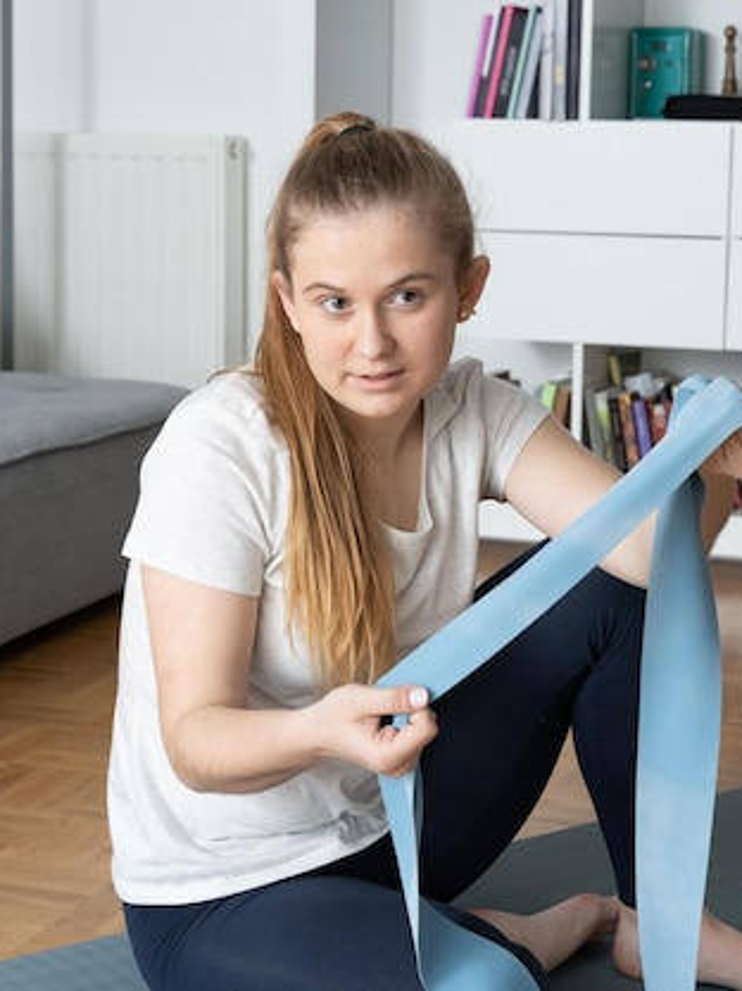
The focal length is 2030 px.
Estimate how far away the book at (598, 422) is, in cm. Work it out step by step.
Edges: (599, 389), (605, 461)
Physical size ≈ 14.5 cm
Size in the image = √((605 − 599)² + (461 − 389)²) = 72 px
Distance from the camera = focal length × physical size ÷ size in the image = 2030 × 14.5 ÷ 72 = 408.8 cm
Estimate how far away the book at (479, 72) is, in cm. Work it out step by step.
Edges: (487, 13), (473, 118)
Physical size ≈ 20.8 cm
Size in the image = √((487 − 473)² + (118 − 13)²) = 106 px
Distance from the camera = focal length × physical size ÷ size in the image = 2030 × 20.8 ÷ 106 = 398.3 cm
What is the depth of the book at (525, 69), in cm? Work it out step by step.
Edges: (541, 5), (518, 119)
Physical size ≈ 22.8 cm
Size in the image = √((541 − 518)² + (119 − 5)²) = 116 px
Distance from the camera = focal length × physical size ÷ size in the image = 2030 × 22.8 ÷ 116 = 399.0 cm
